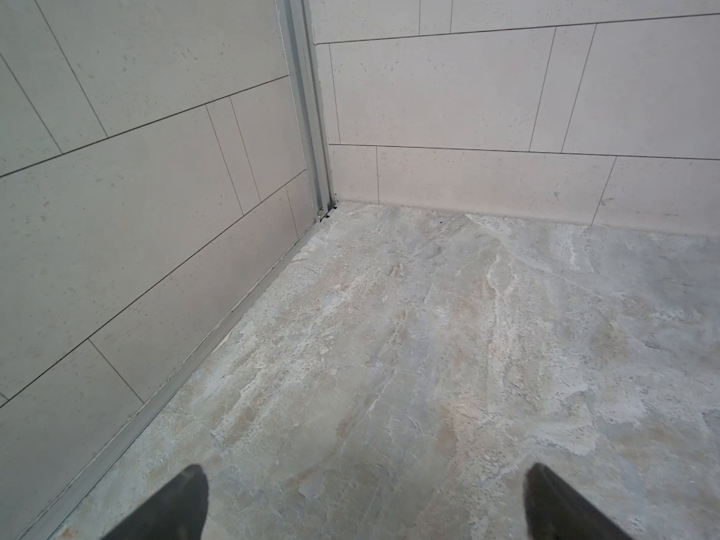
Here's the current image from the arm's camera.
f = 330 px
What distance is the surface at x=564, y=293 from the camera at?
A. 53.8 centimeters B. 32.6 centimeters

B

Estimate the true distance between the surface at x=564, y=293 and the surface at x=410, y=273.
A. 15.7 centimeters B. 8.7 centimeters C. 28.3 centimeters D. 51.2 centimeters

A

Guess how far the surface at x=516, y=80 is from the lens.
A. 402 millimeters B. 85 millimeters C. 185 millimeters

A

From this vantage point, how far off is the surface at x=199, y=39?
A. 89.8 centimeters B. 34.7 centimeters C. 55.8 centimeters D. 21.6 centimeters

B

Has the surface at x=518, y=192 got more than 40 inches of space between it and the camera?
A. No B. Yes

A

